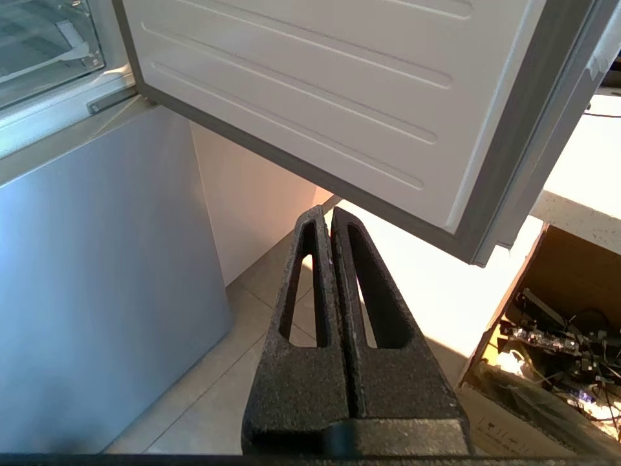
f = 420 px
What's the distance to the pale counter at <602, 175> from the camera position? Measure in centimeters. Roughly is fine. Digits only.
44

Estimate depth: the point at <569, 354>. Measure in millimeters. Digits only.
977

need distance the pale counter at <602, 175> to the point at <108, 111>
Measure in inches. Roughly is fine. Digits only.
25

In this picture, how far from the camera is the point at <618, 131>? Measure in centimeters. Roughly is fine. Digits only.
49

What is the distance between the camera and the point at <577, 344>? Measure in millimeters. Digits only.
930

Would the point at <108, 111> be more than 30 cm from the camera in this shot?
Yes

